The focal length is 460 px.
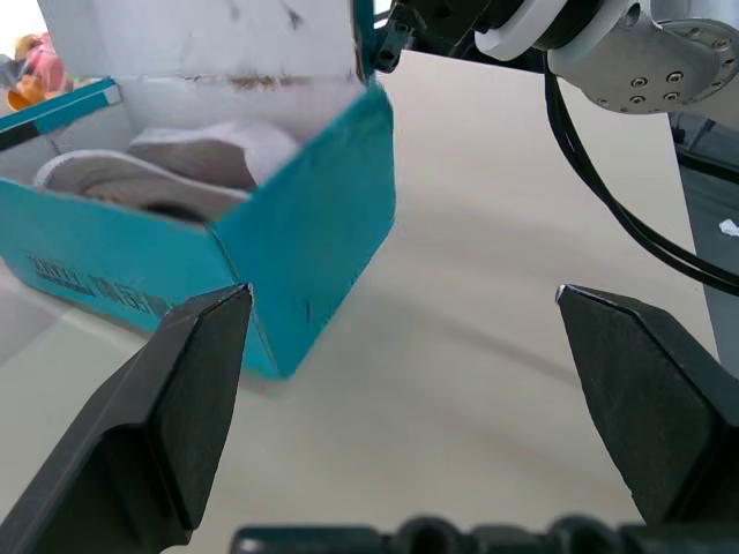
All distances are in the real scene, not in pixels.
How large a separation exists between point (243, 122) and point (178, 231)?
0.525ft

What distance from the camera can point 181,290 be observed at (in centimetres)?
21.3

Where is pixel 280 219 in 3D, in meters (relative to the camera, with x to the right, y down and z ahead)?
(-0.040, -0.027, 0.209)

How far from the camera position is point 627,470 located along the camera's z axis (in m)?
0.08

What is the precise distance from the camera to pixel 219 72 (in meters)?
0.31

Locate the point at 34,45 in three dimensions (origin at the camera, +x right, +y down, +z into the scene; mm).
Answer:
(-350, -247, 474)

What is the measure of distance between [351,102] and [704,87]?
174 mm

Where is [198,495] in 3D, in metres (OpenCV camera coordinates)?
(-0.026, 0.033, 0.070)

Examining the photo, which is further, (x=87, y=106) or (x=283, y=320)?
(x=87, y=106)

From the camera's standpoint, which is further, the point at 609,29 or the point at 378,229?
the point at 378,229

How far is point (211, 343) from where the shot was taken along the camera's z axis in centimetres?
7.7

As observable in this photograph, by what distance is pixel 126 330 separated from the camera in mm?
276

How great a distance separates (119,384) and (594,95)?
0.23 meters

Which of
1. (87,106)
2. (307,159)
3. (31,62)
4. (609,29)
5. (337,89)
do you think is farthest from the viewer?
(31,62)

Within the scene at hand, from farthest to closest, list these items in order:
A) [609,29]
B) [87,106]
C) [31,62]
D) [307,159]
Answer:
1. [31,62]
2. [87,106]
3. [307,159]
4. [609,29]

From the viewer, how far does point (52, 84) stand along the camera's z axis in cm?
44.3

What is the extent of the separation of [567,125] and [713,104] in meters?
0.06

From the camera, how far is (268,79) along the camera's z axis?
295mm

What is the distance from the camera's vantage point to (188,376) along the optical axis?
68 millimetres

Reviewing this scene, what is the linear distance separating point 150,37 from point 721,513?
0.38 metres

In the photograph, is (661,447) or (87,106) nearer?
(661,447)

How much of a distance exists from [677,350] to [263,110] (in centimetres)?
29.6

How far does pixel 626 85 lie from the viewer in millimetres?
203
